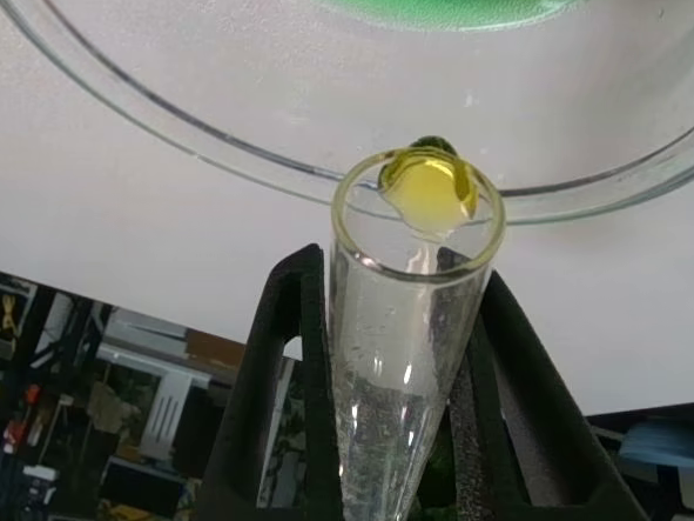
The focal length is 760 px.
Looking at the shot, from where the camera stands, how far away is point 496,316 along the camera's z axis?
111mm

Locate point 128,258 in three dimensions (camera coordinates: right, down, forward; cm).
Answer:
(-10.6, -0.1, 36.6)

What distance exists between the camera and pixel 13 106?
23.1 centimetres

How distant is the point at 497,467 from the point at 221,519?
3.2 centimetres

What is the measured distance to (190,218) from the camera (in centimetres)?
28.5

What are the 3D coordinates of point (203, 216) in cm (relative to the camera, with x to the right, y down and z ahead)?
(-5.3, -1.6, 28.1)

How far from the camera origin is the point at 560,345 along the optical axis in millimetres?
312

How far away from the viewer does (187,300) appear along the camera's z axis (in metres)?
0.414

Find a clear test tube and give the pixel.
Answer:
(386, 386)

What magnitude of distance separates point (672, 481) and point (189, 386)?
1636 millimetres

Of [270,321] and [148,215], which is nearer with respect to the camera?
[270,321]

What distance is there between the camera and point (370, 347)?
108mm

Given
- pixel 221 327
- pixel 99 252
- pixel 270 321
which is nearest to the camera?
pixel 270 321

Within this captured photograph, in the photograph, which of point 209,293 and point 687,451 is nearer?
point 209,293

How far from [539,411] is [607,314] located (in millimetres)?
181

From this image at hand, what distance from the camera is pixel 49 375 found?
6.438 feet

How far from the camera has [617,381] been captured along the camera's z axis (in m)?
0.347

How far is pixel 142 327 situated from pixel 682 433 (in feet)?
5.606
